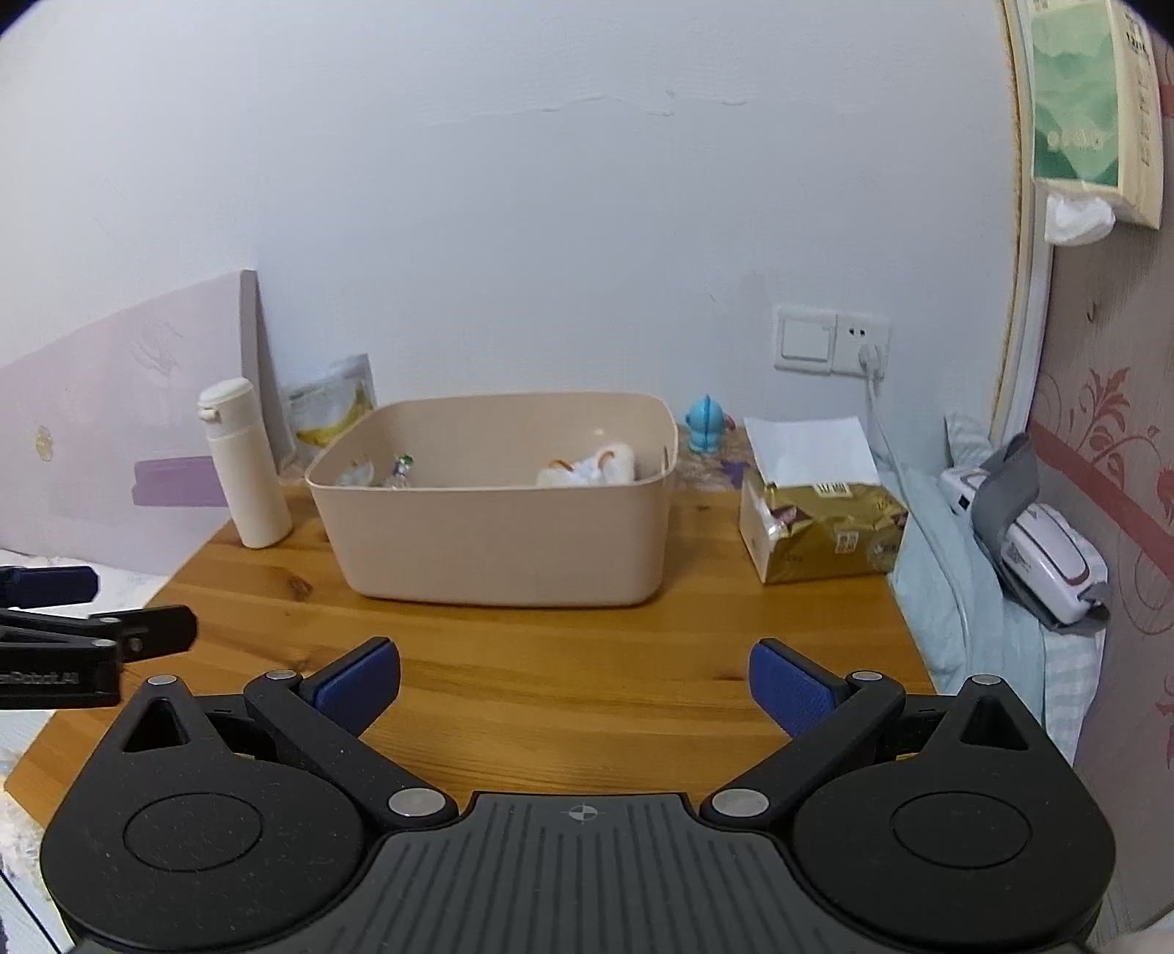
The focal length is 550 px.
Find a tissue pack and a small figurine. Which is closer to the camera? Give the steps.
Tissue pack: at (822, 525), depth ≈ 42.2 cm
Small figurine: at (706, 430), depth ≈ 67.0 cm
Compare the depths: 42.2 < 67.0
Closer: tissue pack
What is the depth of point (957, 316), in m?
0.636
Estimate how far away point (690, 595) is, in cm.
44.9
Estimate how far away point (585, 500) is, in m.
0.368
